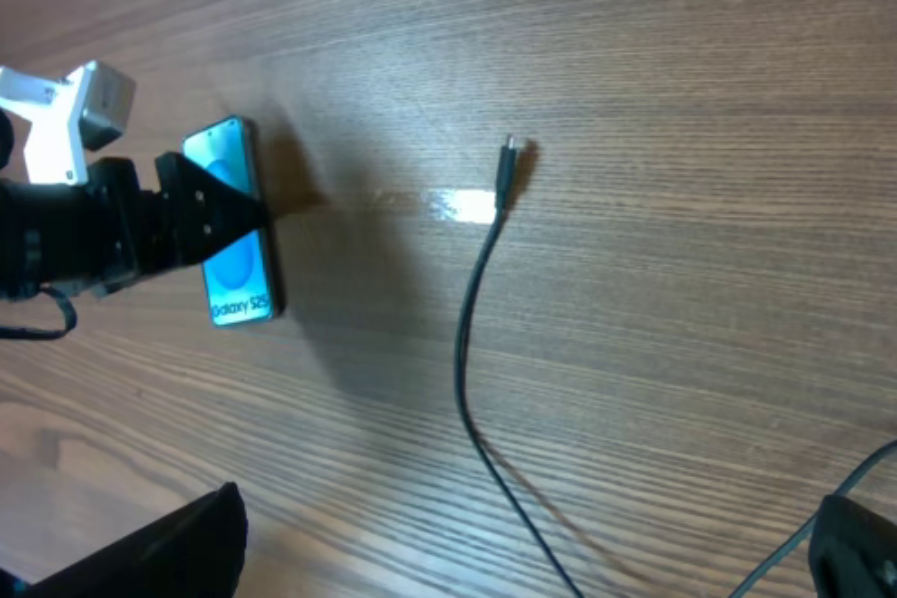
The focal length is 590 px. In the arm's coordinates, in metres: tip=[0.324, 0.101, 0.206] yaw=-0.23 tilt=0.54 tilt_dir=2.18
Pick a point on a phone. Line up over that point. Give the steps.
Phone: at (218, 147)
Spot straight below the gripper: (706, 346)
Offset right in the picture ≈ -0.339 m
Offset up in the picture ≈ 0.121 m
Picture right, in the arm's axes = (cos(yaw), sin(yaw)) = (cos(-0.23), sin(-0.23)) = (0.974, -0.228)
Picture up, in the arm's axes = (-sin(yaw), cos(yaw)) = (0.228, 0.974)
Move = offset right × picture right + offset up × picture up = -0.339 × (0.974, -0.228) + 0.121 × (0.228, 0.974) = (-0.303, 0.195) m
Goal = tip + move = (0.324, 0.101) + (-0.303, 0.195) = (0.021, 0.296) m
Distance to move = √((-0.303)² + 0.195²) = 0.360 m
Lined up to begin with (within 0.02 m)? 0.360 ≥ 0.02, so no
